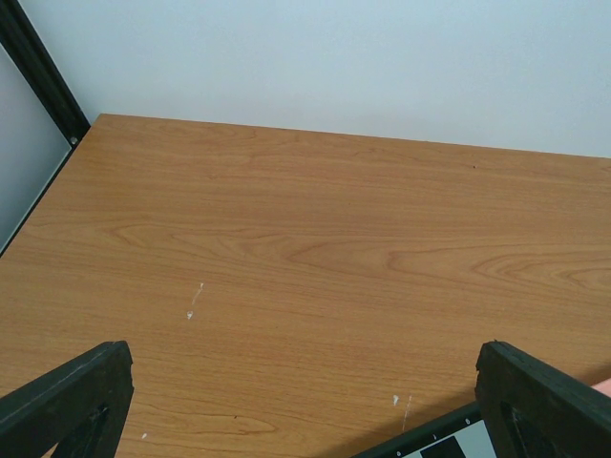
Taking depth into account, the spot at (199, 312) and the spot at (286, 78) are 29.7 centimetres apart.
Out of the spot at (493, 49) and the spot at (404, 99), the one further from the camera is the spot at (404, 99).
As far as I can tell, the spot at (284, 63) is 44.6 centimetres from the camera.
As for the spot at (199, 312) and the spot at (222, 42), the farther away is the spot at (222, 42).
Of the spot at (286, 78) and the spot at (369, 444), the one farther from the camera is the spot at (286, 78).
The segment joining the spot at (404, 99) and the spot at (284, 63) has a length of 15.4 centimetres.
